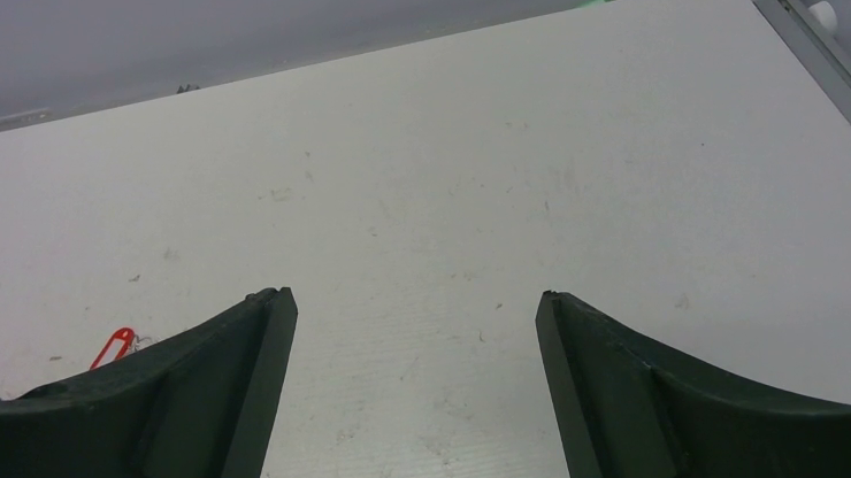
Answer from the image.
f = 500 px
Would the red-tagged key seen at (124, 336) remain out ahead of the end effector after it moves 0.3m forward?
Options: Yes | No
No
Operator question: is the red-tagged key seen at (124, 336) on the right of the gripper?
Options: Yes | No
No
